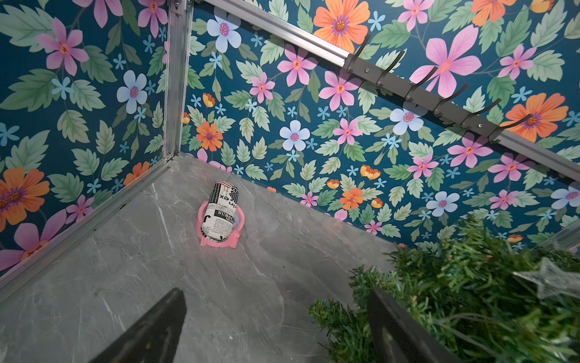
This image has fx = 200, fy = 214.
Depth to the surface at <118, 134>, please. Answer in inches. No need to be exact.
I'd estimate 18 inches.
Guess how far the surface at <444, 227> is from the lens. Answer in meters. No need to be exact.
0.68 meters, roughly.
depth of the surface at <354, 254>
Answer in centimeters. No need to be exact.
It's roughly 58 centimeters from the lens.
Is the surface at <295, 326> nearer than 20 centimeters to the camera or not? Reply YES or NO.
NO
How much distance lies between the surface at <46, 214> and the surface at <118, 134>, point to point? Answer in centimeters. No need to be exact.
Just about 19 centimeters.
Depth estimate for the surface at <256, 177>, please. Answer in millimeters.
Estimated at 682 millimeters.
